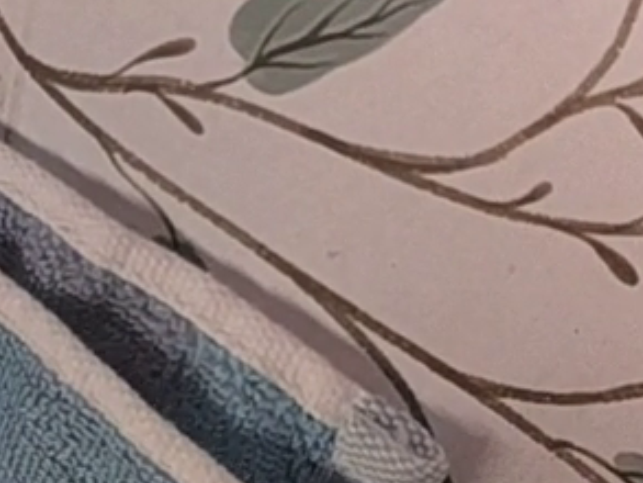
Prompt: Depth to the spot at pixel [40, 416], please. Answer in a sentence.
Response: It's 9.5 centimetres away.

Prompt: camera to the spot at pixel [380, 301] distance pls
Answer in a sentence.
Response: It's about 9.2 centimetres away.

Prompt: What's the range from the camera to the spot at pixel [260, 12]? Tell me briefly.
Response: Depth: 9.4 centimetres.

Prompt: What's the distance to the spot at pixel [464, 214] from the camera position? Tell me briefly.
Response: Maybe 8.9 centimetres.

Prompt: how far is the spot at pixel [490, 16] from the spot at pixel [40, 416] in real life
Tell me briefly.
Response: approx 7.8 centimetres

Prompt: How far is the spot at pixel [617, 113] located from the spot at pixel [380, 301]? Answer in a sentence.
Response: That's roughly 3.7 centimetres.

